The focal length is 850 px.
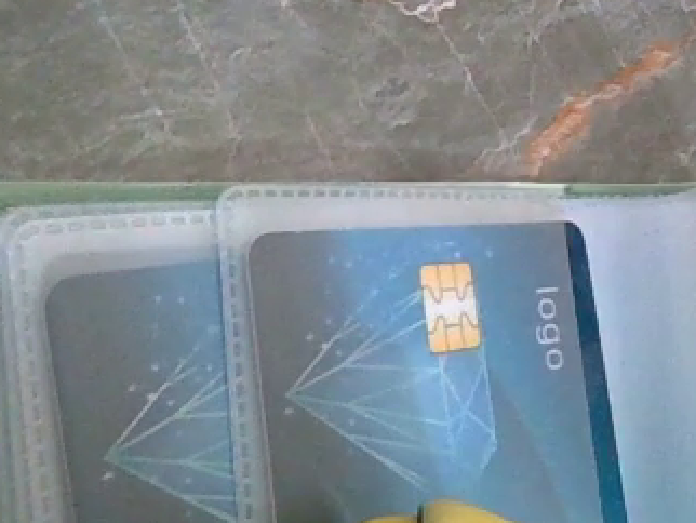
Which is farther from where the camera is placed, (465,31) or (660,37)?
(660,37)

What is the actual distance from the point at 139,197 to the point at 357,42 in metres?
0.04

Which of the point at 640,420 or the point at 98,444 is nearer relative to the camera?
the point at 98,444

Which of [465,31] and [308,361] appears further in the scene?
[465,31]

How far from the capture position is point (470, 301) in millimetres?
109

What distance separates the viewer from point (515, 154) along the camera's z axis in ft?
0.45

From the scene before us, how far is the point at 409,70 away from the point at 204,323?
5.7 centimetres

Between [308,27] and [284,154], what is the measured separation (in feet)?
0.07

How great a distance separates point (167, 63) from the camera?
0.11 metres

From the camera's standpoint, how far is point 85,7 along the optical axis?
0.10 meters

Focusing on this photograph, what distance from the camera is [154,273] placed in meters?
0.09

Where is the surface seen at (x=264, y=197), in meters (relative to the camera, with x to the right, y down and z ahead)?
(-0.009, -0.007, 0.099)

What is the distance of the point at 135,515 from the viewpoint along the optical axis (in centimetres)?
8.7

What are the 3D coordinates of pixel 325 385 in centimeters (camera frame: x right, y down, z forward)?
(-0.2, 1.4, 9.8)

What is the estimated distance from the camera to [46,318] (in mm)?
86

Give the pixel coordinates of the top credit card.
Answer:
(424, 366)

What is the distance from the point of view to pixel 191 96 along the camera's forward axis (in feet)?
0.36

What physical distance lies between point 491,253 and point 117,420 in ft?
0.17
